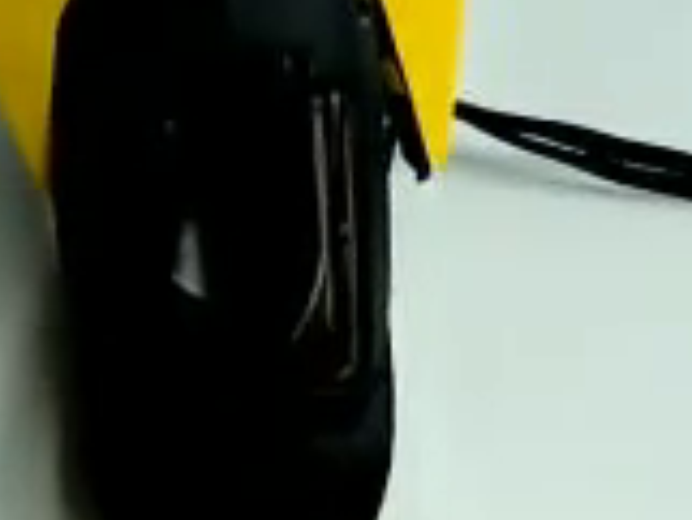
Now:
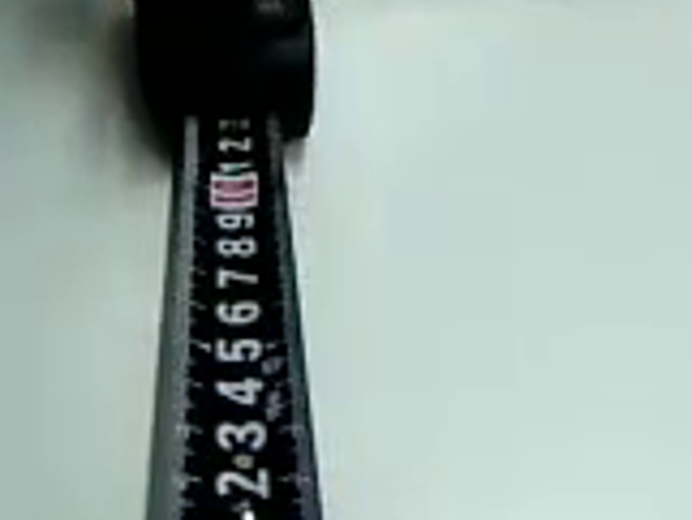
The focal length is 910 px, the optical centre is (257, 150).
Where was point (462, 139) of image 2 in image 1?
out of view
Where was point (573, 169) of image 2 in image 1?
out of view
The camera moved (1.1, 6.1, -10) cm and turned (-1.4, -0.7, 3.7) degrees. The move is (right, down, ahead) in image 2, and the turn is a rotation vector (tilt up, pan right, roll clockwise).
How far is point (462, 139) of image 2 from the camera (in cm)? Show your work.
Match in image 1: out of view, so can't triangulate
Depth by eye ≈ 23.4 cm
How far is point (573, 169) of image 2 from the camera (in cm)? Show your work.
Match in image 1: out of view, so can't triangulate
Depth by eye ≈ 21.8 cm
